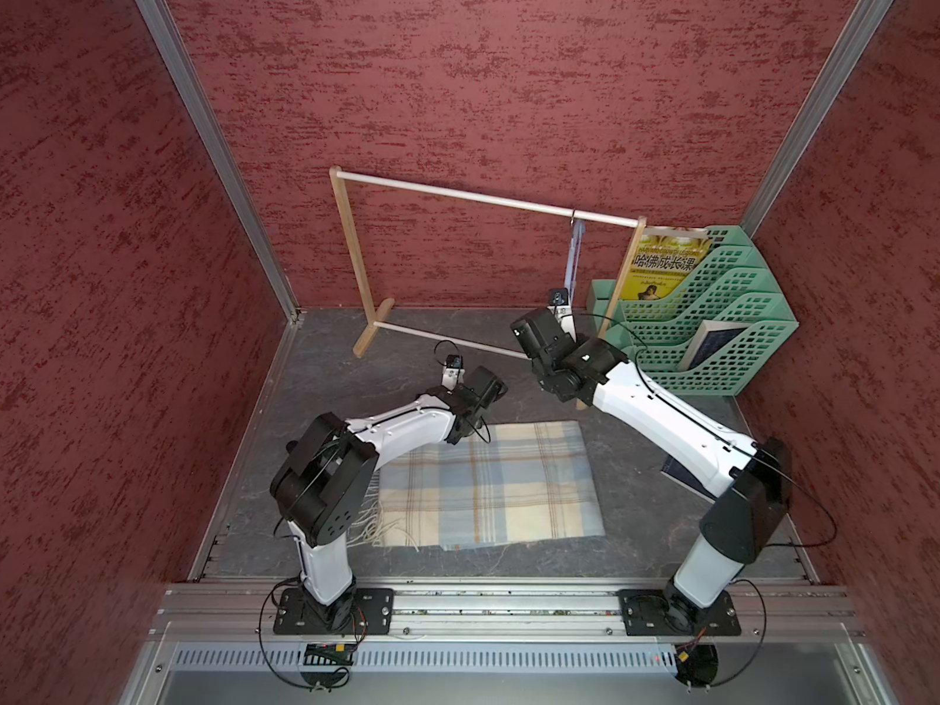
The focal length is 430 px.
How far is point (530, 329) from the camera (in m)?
0.619
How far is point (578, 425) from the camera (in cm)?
98.4
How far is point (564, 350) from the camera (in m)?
0.613
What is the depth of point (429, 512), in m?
0.851
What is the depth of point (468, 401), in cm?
73.3
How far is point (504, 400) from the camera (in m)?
1.047
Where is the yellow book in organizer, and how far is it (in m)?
(650, 277), 1.113 m
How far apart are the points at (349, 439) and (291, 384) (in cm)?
64.3
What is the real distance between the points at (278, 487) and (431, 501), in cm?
41.2
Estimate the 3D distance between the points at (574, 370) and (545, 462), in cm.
41.6
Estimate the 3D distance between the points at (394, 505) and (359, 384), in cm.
34.0
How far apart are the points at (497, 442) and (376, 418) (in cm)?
44.7
